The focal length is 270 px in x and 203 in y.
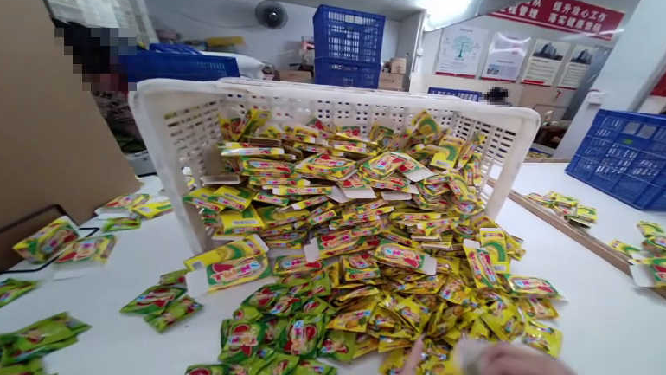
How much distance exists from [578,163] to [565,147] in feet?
2.59

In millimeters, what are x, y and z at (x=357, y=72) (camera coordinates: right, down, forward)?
(243, -1371, 2440)

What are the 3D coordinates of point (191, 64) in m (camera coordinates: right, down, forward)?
(-0.954, -1.156, 2.230)

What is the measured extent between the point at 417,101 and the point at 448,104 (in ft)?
0.17

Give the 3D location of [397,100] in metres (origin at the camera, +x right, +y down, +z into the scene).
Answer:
(0.100, -0.174, 0.396)

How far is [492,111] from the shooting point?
41.2 centimetres

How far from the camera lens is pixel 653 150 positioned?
768mm

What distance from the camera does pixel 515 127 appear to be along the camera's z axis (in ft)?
1.54

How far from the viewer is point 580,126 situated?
1.58 m

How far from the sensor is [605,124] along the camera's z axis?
960mm

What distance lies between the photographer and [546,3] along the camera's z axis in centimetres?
354.3

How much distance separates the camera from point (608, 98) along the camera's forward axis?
140.4 cm

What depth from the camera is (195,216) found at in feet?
1.81

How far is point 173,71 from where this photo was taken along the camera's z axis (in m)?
2.30
